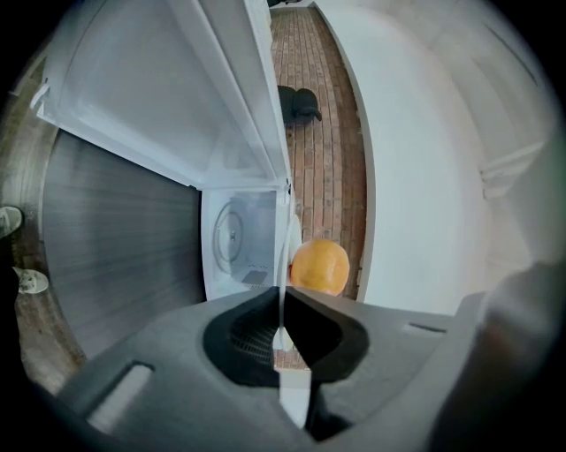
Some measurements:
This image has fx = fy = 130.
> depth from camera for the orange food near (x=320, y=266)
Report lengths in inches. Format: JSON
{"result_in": 4.9}
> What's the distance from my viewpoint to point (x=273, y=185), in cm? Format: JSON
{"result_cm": 28.5}
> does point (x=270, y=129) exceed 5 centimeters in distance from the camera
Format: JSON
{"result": true}
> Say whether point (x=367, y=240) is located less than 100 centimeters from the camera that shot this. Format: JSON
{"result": true}
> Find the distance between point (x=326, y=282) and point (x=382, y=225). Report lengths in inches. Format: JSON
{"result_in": 26.7}
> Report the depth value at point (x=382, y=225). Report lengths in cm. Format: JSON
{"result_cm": 60.3}
